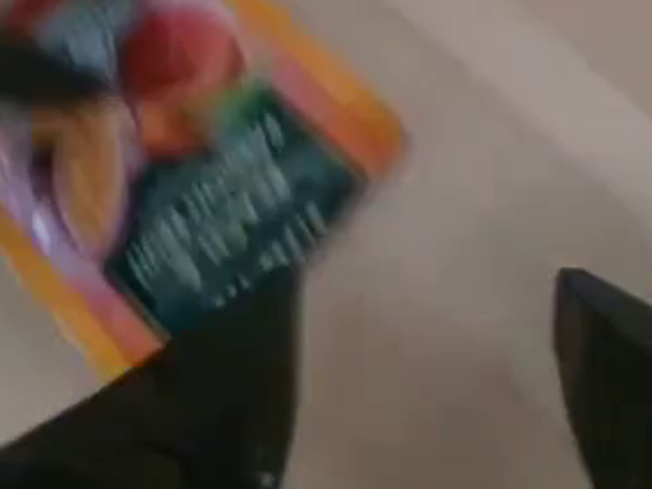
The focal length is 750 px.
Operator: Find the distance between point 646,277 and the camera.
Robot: 11.5 centimetres
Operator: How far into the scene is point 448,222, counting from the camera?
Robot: 12.3 centimetres
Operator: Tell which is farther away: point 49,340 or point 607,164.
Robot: Point 49,340
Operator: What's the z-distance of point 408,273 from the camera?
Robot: 12.4 centimetres
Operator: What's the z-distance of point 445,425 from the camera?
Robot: 12.1 centimetres
